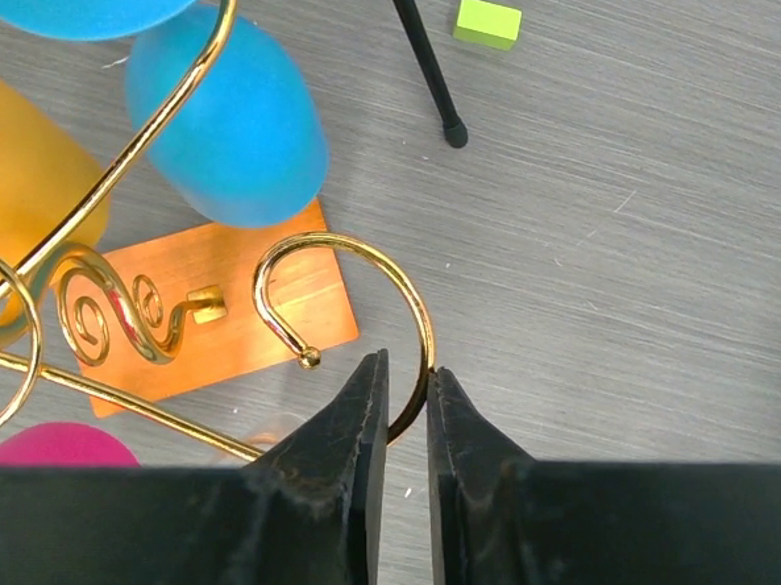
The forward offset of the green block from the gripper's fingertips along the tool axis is 15 inches.
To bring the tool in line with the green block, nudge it right.
